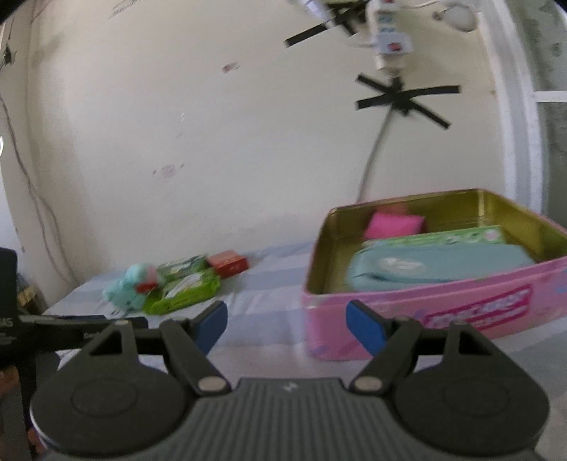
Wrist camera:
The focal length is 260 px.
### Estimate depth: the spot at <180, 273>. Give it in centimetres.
Around 43.5 cm.

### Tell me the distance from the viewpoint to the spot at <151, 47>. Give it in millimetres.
Around 402 mm.

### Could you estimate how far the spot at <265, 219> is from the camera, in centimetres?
Around 52.7 cm.

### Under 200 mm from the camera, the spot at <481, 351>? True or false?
True.

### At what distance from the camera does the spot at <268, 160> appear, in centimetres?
Around 48.5 cm.

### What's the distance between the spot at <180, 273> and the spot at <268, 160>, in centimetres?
Around 26.2 cm.

